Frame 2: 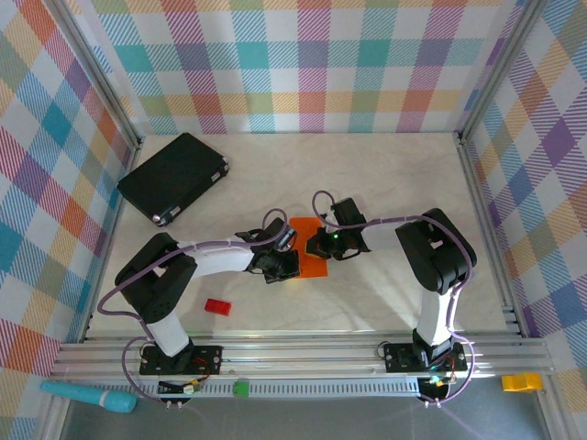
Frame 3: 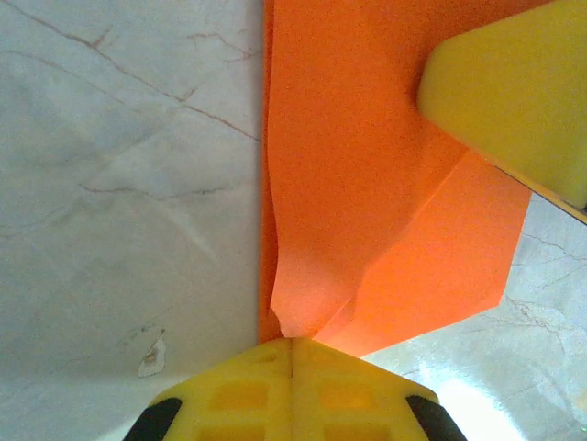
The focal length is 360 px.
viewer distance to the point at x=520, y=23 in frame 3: 0.062 m
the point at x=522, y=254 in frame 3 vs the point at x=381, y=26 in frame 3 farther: the point at x=522, y=254 in frame 3
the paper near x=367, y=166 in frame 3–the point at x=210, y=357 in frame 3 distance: 0.058 m
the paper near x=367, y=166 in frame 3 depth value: 0.085 m
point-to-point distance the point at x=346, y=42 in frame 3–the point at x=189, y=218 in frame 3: 0.047 m
